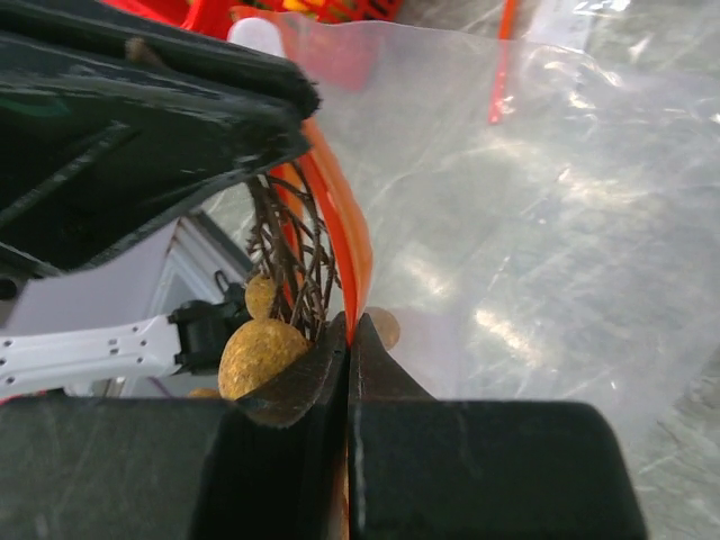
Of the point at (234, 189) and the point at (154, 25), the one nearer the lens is the point at (154, 25).
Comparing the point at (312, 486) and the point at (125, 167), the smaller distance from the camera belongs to the point at (312, 486).
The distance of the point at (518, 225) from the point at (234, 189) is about 46cm.
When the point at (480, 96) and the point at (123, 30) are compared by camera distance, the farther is the point at (480, 96).
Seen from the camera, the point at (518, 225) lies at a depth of 43cm.
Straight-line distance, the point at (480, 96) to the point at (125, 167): 42cm.
